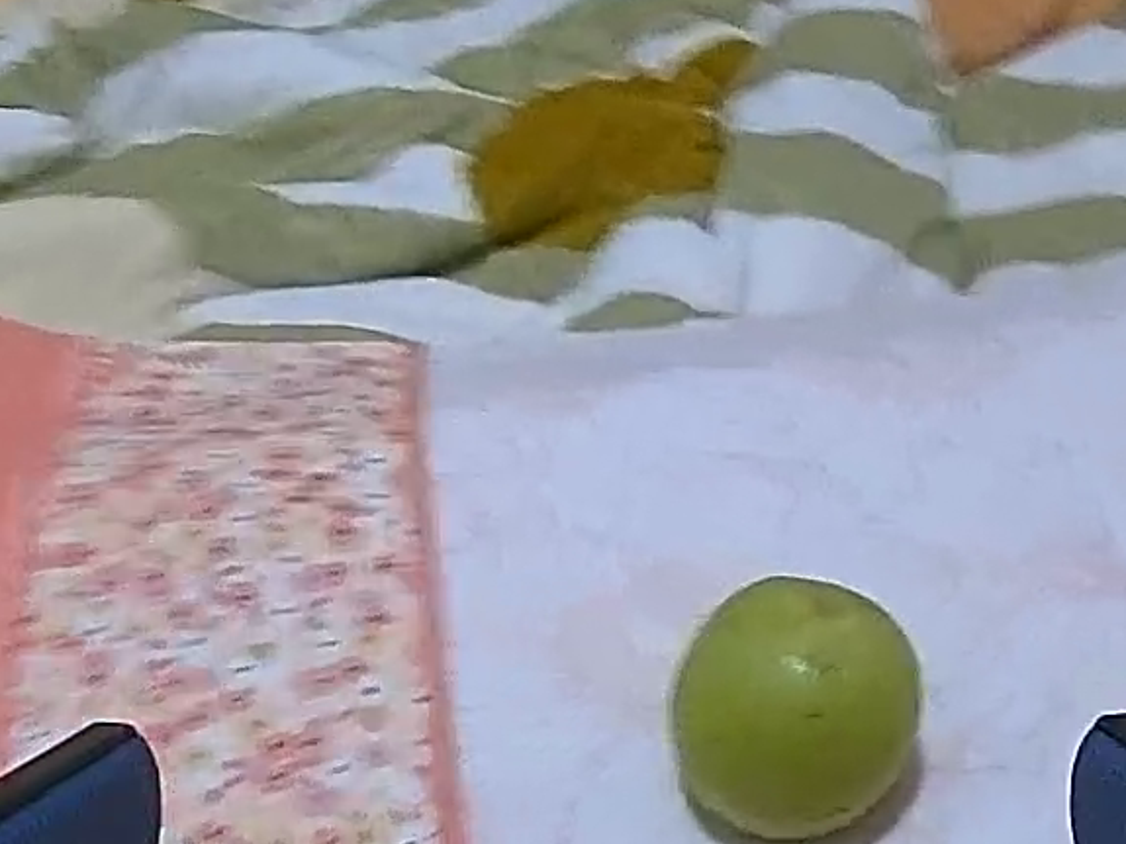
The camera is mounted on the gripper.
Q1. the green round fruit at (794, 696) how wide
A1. 5.0cm.

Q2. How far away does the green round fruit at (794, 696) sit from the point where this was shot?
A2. 28.2cm.

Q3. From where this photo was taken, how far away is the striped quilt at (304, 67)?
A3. 89.2cm.

